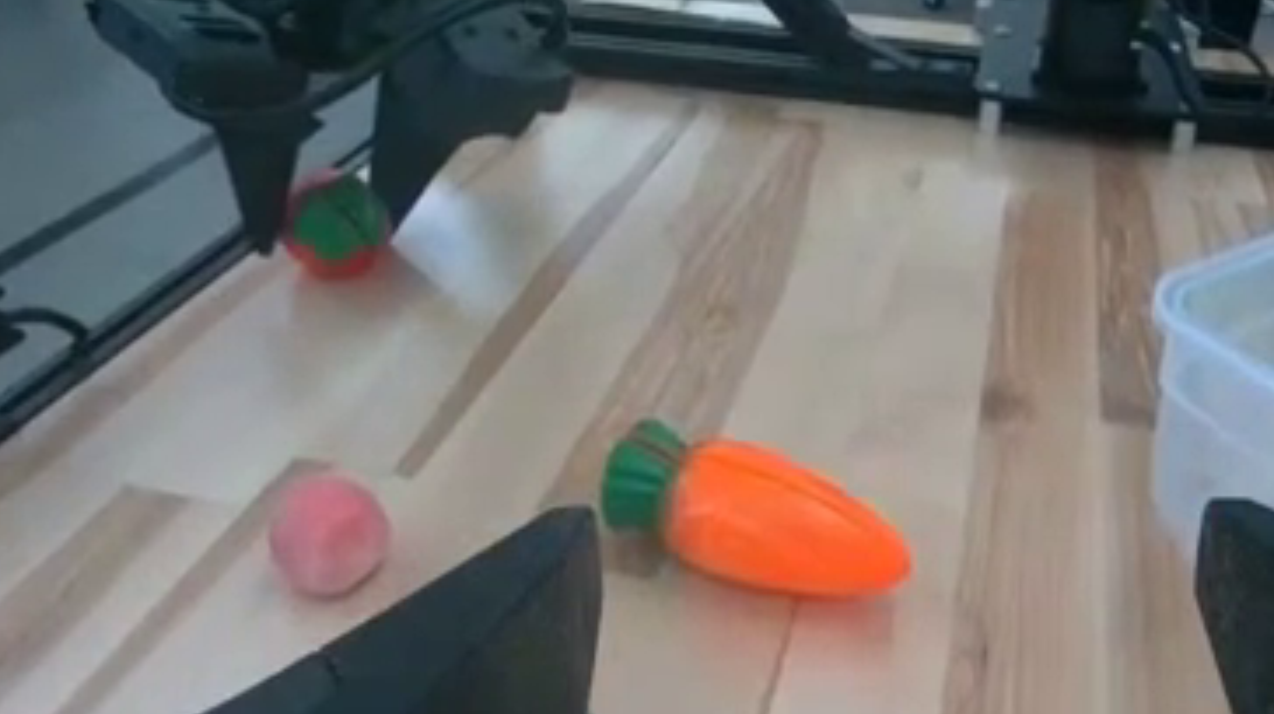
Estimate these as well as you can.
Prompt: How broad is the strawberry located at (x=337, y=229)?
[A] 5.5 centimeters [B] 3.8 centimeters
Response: B

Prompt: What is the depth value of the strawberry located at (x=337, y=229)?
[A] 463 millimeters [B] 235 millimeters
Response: A

